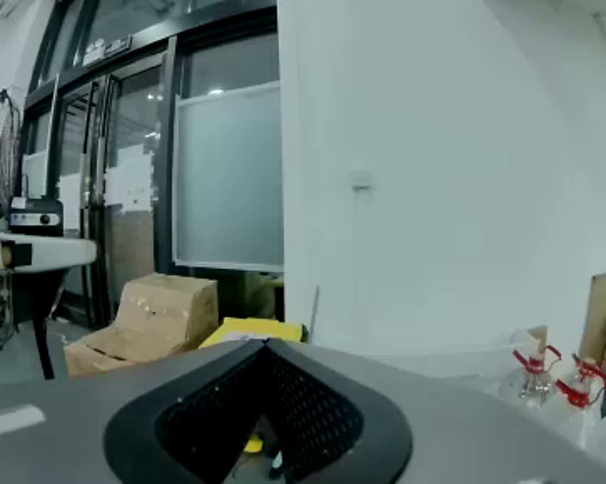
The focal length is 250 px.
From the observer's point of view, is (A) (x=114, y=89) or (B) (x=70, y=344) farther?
(A) (x=114, y=89)

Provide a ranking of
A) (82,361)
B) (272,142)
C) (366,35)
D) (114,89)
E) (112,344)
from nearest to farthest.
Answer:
(82,361) < (112,344) < (366,35) < (272,142) < (114,89)

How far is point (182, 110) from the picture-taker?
1579 millimetres

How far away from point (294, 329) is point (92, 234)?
1.912m

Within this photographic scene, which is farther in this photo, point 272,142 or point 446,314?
point 272,142

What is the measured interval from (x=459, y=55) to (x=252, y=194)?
1.391 metres

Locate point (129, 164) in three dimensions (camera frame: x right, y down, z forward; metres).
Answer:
(-1.385, -0.612, 1.673)

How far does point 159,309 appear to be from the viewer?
1144 millimetres

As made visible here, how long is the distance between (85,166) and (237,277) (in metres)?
1.720

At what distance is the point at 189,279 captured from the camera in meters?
1.371

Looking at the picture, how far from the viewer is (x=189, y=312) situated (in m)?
1.120

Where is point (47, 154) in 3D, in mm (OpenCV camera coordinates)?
(-2640, -875, 1742)

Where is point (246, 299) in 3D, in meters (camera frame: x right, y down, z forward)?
(-0.394, 0.411, 1.732)

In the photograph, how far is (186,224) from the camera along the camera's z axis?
5.385 ft

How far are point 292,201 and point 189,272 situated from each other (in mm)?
1082

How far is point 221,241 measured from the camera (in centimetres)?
160.3

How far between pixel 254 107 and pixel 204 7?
99.7cm

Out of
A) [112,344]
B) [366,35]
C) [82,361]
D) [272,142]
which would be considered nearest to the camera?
[82,361]

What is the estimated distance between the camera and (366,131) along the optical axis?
3.627 feet

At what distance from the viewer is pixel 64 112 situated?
1766 millimetres

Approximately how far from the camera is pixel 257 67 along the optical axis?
1480 mm

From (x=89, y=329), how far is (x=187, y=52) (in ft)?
8.466

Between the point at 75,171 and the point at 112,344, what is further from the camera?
the point at 75,171
